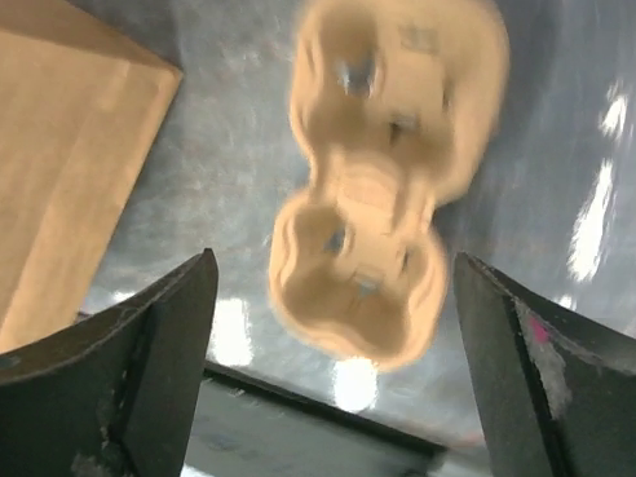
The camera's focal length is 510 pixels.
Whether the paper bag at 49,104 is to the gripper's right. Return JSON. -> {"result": false}
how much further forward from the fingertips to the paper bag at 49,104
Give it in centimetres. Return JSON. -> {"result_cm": 12.0}
